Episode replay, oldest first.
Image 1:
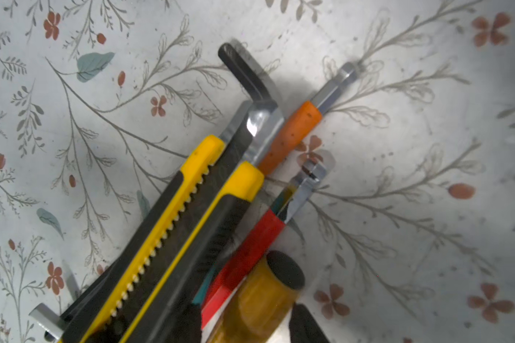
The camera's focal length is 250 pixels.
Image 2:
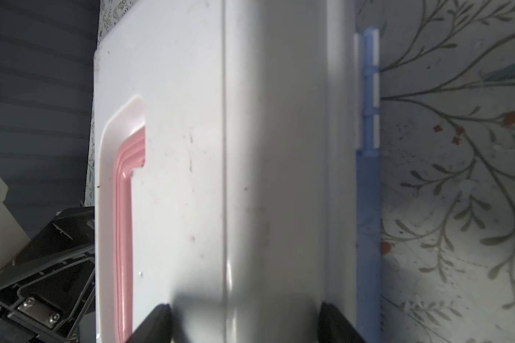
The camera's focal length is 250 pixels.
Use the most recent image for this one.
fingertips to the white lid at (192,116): 73 mm
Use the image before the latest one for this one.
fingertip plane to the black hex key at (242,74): 64 mm
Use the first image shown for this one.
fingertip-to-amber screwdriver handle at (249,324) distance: 4 mm
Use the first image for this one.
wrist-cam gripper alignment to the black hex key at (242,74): Left by 0 mm and up by 76 mm
